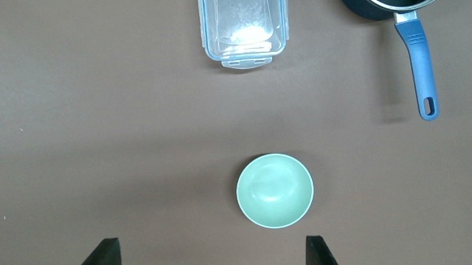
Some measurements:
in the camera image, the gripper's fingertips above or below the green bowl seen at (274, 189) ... Below
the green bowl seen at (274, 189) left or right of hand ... Right
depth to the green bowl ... 59 cm
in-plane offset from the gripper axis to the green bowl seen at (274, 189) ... 9 cm to the right and 11 cm down
